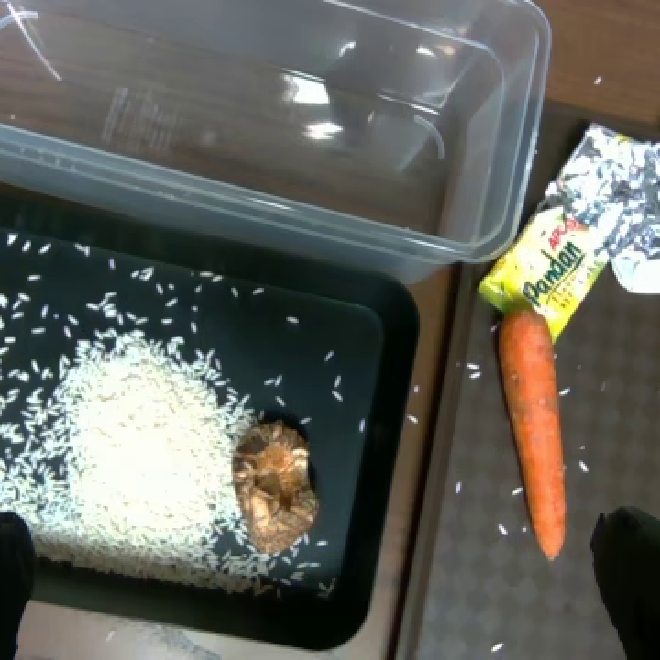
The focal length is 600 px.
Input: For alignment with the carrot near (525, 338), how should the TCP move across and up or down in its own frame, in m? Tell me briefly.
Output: Move 0.113 metres right and 0.073 metres down.
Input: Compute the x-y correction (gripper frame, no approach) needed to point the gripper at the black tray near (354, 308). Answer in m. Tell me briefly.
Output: It's 0.022 metres right and 0.067 metres down.
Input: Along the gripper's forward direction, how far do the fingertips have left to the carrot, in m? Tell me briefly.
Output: Something like 0.216 metres.
